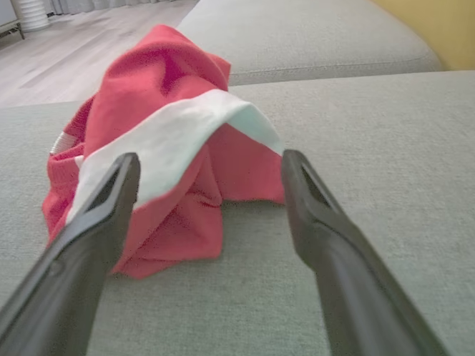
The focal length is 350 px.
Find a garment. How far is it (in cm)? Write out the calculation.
Pixel: (169, 83)
Edges: (92, 96), (220, 251)
Span in the image = √((220 - 92)² + (251 - 96)²) = 201 px
True span ≈ 11.4 cm
Depth = focal length · true span / span in the image = 350 · 11.4 / 201 = 19.9 cm
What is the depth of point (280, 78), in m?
0.62
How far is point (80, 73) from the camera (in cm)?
188.9
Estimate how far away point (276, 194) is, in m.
0.23
